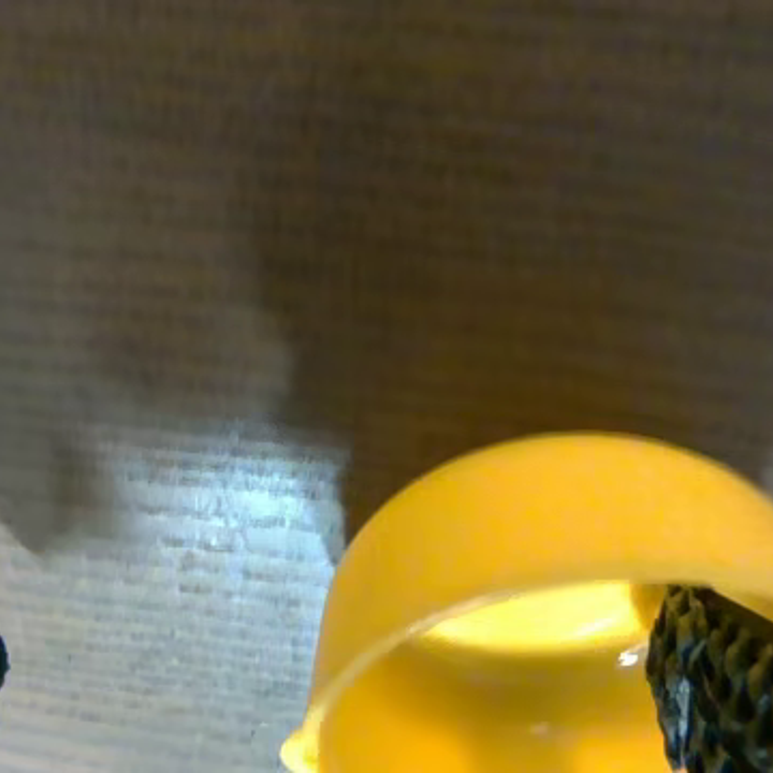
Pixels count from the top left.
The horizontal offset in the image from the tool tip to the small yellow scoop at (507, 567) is 18 millimeters to the right.
